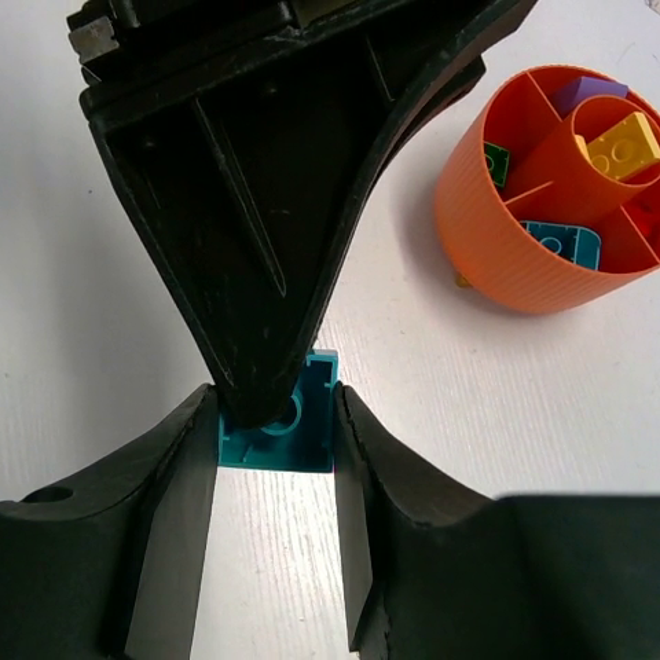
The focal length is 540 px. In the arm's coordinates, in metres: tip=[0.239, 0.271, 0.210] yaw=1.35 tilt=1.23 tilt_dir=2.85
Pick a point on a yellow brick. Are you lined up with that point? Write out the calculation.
Yellow brick: at (624, 150)
Where the gripper would land if lowered straight down: (277, 398)
Error right in the picture ≈ 0.218 m
Error up in the picture ≈ 0.179 m
Picture right, in the arm's axes = (cos(yaw), sin(yaw)) = (cos(1.35), sin(1.35)) = (0.219, 0.976)
Picture up, in the arm's axes = (-sin(yaw), cos(yaw)) = (-0.976, 0.219)
Move = error right · picture right + error up · picture up = 0.218 · (0.219, 0.976) + 0.179 · (-0.976, 0.219) = (-0.127, 0.252) m
New position = tip + move = (0.239, 0.271) + (-0.127, 0.252) = (0.112, 0.523) m
Length of the move = √((-0.127)² + 0.252²) = 0.282 m
Lined up (within 0.02 m)? 0.282 ≥ 0.02, so no
